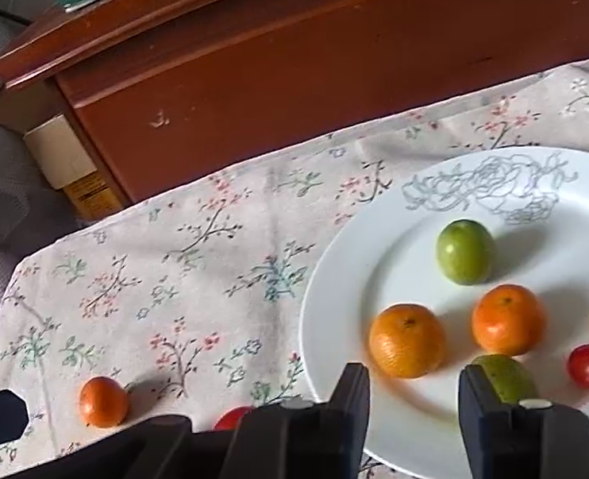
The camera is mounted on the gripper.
[request] Point (425,291) closer than point (330,473)? Reply YES or NO.
[reply] NO.
[request] Camera-to-point (63,326) range?
[reply] 41.4 centimeters.
[request] Report the depth value at point (61,52).
[reply] 36.3 centimeters.
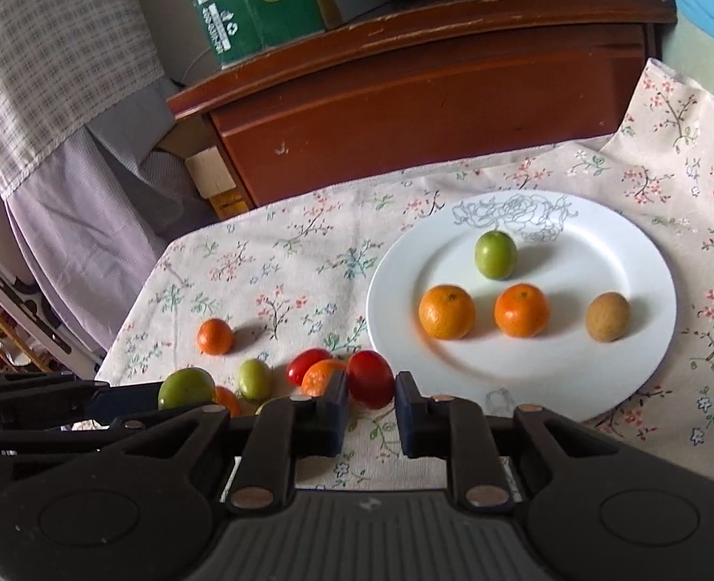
[request] Point (99,331) closer than point (538,217)? Reply YES or NO.
[reply] NO.
[request] Camera-to-point (668,182) range?
[reply] 26.2 centimeters.
[request] Report the depth value at point (82,482).
[reply] 5.2 centimeters.
